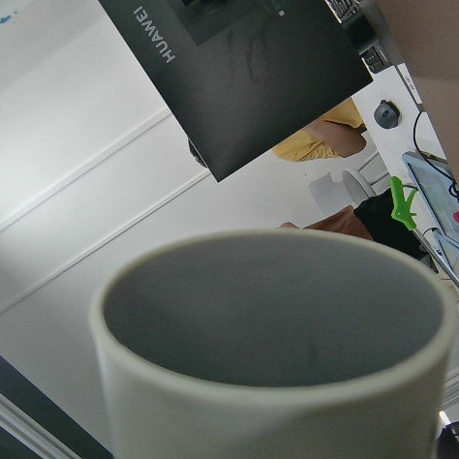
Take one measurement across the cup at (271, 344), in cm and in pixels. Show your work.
Real size ≈ 8.5 cm
Edges: (96, 344), (452, 344)
Size in pixels = 452 − 96 = 356 px
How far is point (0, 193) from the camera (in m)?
2.604
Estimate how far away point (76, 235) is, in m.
2.745
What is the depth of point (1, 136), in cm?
249.8
